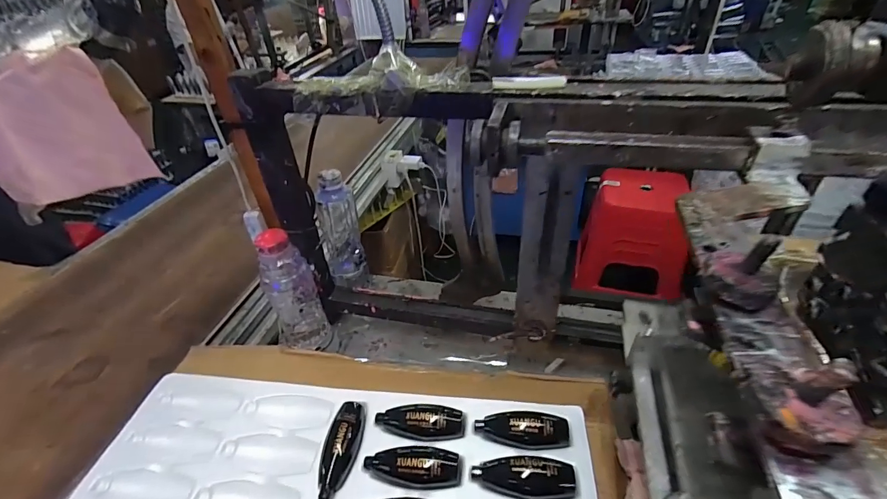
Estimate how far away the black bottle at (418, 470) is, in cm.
41.3
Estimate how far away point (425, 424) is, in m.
0.442
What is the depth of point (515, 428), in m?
0.426
